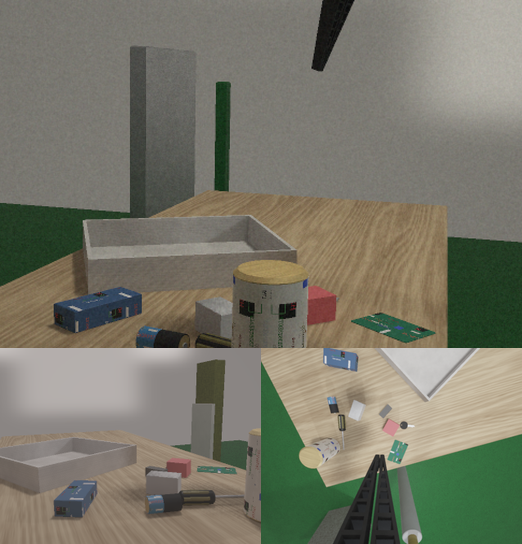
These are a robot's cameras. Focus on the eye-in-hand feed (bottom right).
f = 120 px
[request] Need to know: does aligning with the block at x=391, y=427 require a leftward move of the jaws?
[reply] no
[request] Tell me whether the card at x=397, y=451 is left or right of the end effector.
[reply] right
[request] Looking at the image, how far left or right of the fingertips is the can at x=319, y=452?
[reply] left by 184 mm
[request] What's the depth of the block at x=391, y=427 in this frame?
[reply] about 392 mm
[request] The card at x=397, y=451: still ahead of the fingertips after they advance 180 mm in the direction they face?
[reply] yes
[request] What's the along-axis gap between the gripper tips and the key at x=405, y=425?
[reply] about 282 mm
